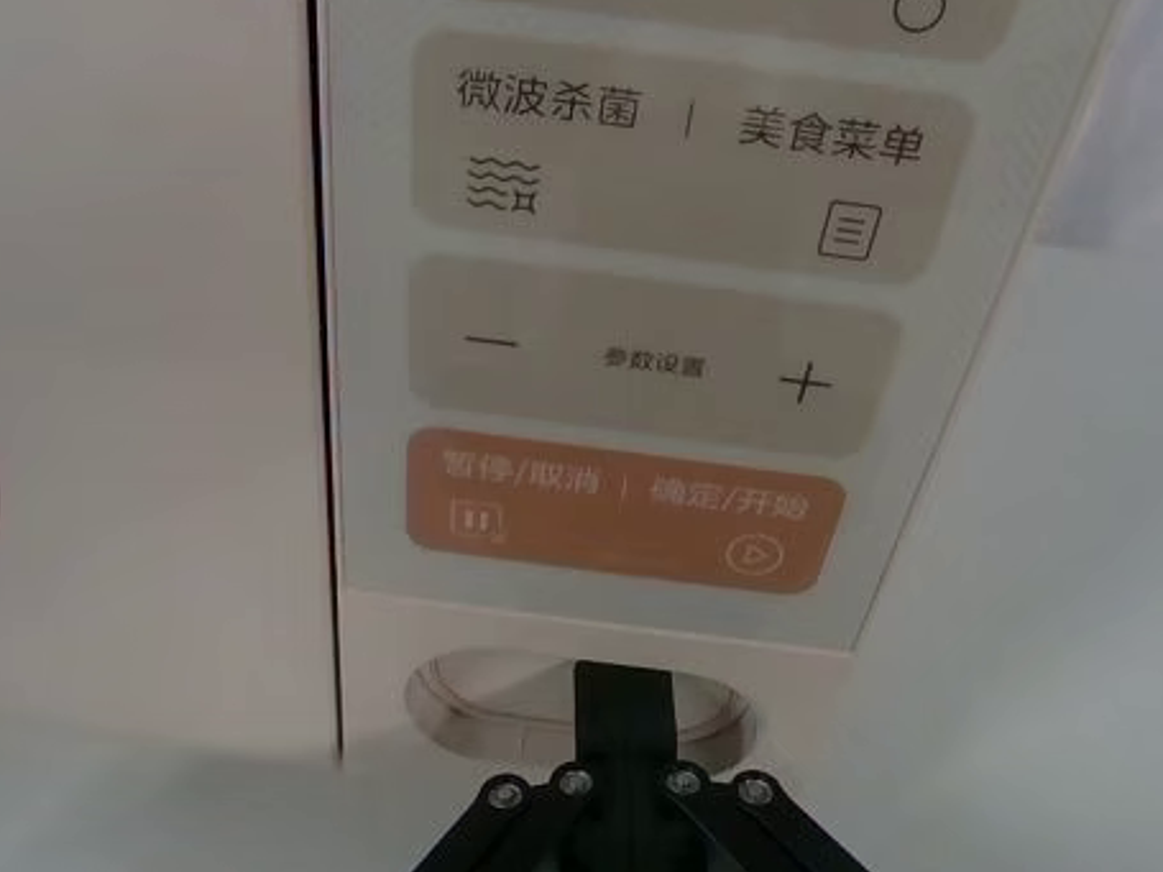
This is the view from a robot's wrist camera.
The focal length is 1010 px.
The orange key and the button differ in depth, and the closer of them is the orange key.
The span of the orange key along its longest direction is 58 mm.
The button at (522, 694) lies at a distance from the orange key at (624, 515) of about 47 mm.
